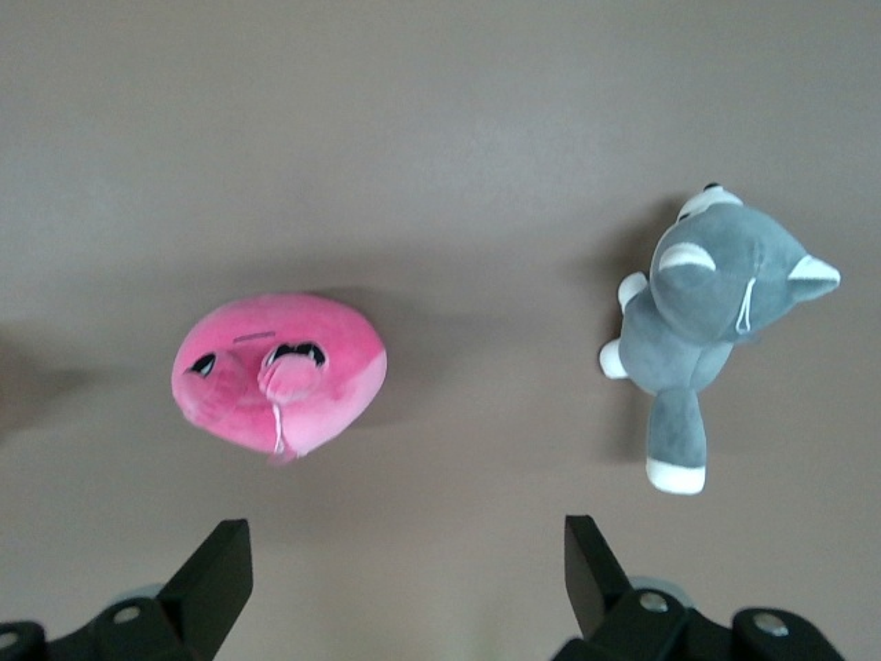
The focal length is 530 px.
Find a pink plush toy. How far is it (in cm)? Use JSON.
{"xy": [277, 371], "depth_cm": 37.7}
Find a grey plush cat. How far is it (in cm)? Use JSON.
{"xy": [730, 271], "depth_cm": 40.2}
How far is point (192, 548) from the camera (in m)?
0.620
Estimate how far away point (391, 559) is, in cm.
62.7
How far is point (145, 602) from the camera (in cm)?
11.0
